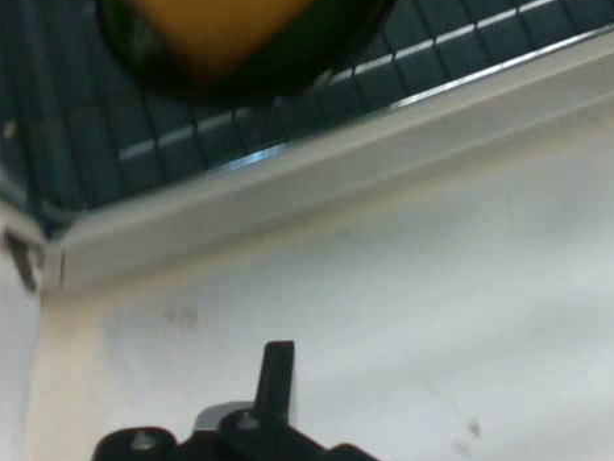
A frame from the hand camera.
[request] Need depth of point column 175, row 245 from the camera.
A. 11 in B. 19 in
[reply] B.
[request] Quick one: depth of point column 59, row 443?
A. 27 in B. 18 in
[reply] B.
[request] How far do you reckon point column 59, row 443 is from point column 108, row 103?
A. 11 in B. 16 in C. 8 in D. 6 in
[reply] C.
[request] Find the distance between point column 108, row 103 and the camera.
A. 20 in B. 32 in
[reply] A.
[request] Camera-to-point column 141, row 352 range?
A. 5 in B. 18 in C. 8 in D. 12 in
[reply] B.
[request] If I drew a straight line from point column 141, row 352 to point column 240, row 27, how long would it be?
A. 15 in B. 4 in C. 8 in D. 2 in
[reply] C.
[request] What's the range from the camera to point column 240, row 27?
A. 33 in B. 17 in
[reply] B.
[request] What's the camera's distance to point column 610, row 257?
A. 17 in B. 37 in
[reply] A.
